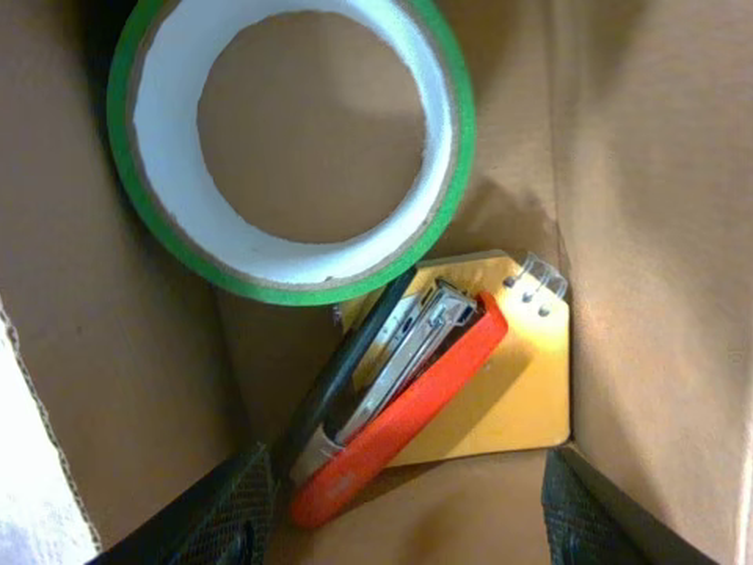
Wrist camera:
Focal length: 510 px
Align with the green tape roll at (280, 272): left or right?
left
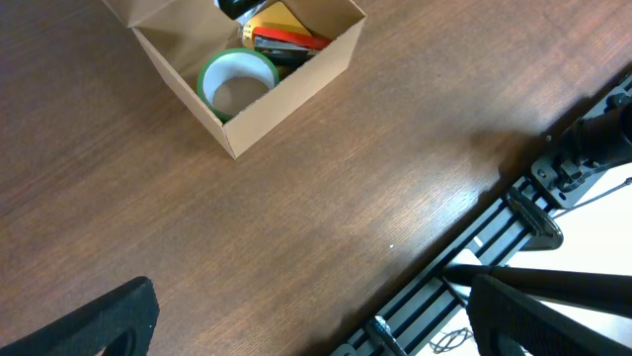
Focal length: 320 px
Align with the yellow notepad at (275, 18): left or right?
left
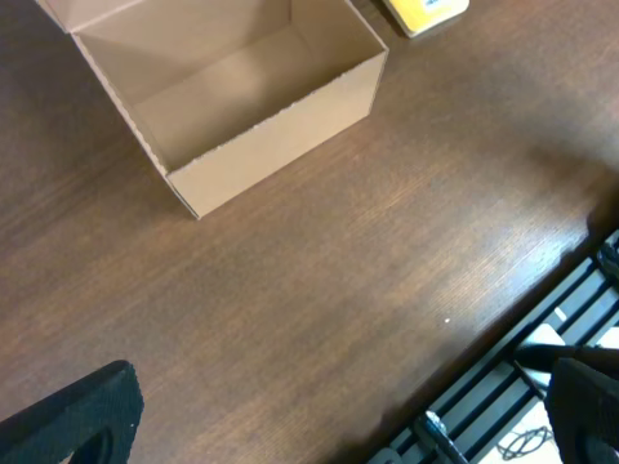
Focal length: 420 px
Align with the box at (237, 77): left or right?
left
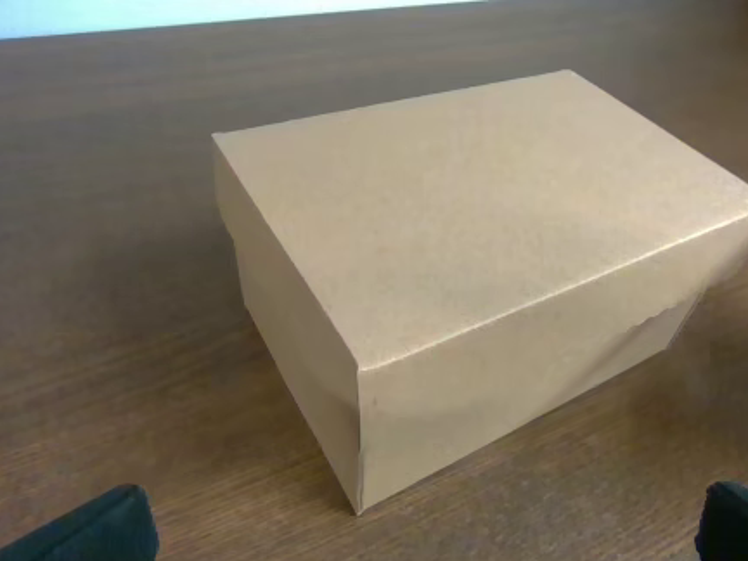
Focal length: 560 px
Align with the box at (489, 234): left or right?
right
